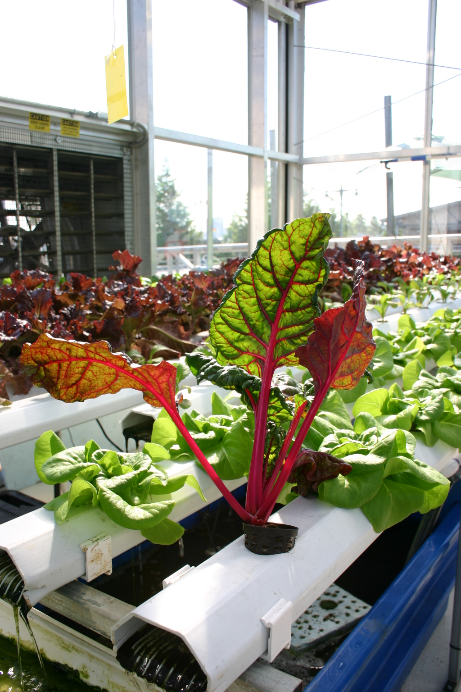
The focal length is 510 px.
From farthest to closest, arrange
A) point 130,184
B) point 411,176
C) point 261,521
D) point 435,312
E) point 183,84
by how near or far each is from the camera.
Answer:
1. point 411,176
2. point 183,84
3. point 130,184
4. point 435,312
5. point 261,521

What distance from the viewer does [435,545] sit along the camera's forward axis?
1.07 meters

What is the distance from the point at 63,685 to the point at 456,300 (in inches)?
105

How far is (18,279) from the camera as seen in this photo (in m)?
2.01

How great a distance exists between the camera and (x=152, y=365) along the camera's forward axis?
1.99 feet

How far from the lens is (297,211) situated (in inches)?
301

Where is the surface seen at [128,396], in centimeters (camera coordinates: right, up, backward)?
(-24, -12, -121)

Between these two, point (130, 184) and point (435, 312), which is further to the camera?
point (130, 184)

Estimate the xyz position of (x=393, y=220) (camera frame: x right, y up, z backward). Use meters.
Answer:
(2.32, 1.78, -7.20)

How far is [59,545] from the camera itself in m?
0.59

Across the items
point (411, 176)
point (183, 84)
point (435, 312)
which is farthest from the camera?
point (411, 176)

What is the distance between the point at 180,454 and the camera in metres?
0.80

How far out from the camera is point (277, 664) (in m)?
0.98

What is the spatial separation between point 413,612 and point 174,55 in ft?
18.2

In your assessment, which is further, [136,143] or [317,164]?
[317,164]

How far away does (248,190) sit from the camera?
646cm

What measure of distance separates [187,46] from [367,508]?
5752 mm

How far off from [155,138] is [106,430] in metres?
3.64

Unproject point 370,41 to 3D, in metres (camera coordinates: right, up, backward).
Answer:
(1.85, 4.00, -6.67)

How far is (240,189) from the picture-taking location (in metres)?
6.41

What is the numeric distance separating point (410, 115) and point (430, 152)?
2.00 ft

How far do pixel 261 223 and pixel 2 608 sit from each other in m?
6.21

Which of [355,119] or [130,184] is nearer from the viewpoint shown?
[130,184]
